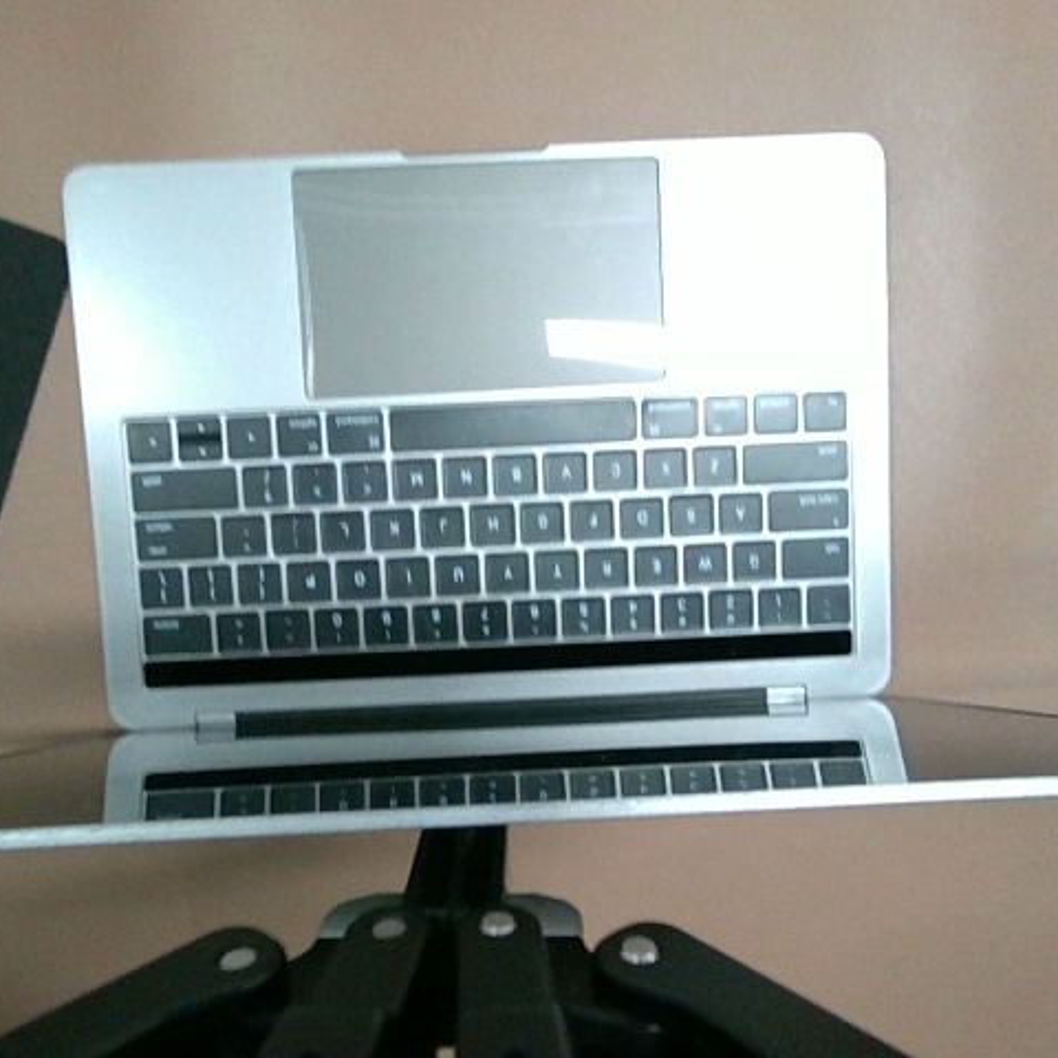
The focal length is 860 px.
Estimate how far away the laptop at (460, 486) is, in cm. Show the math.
Physical span: about 30.1 cm
Endpoints: (92, 502), (887, 468)
Span in pixels = sqrt((887 - 92)^2 + (502 - 468)^2) = 796 px
Depth = focal length * physical span / span in pixels = 860 * 30.1 / 796 = 32.5 cm
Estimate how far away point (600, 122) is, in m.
0.318
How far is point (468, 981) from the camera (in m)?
0.100
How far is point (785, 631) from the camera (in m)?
0.329
